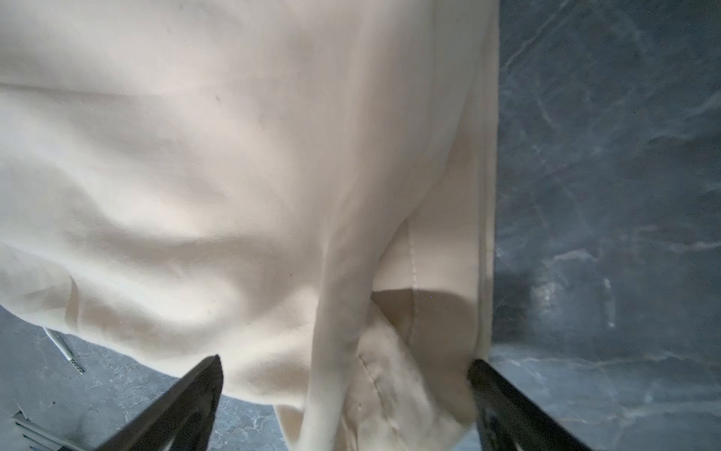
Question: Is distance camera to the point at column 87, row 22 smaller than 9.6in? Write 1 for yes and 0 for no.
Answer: 1

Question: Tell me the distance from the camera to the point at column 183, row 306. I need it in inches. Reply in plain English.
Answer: 5in, roughly.

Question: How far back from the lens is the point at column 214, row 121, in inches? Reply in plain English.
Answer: 4in.

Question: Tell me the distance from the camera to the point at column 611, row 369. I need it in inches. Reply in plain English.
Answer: Its depth is about 4in.

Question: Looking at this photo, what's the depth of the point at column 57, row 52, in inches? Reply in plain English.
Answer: I'd estimate 4in.

